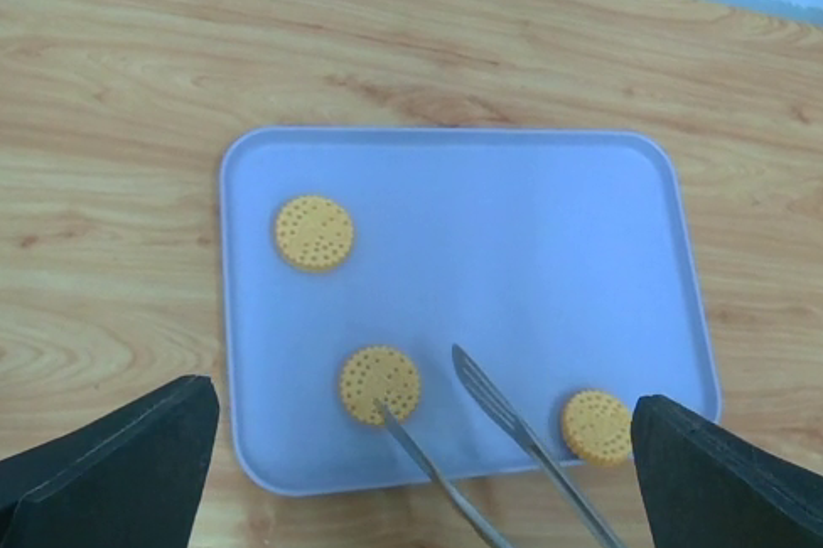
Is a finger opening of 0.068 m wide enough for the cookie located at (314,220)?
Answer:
Yep
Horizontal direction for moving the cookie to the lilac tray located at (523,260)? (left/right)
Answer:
right
